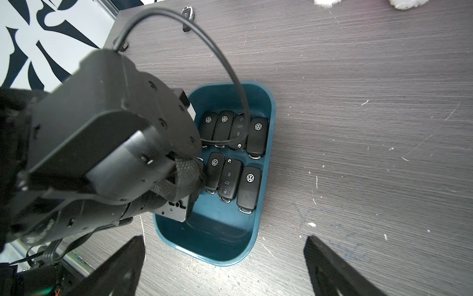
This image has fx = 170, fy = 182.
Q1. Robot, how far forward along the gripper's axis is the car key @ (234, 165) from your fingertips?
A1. 17 cm.

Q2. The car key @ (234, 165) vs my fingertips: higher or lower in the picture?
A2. Higher.

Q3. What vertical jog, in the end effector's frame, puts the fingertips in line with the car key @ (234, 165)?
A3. Down: 6 cm.

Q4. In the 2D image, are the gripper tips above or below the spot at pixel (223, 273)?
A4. Above.

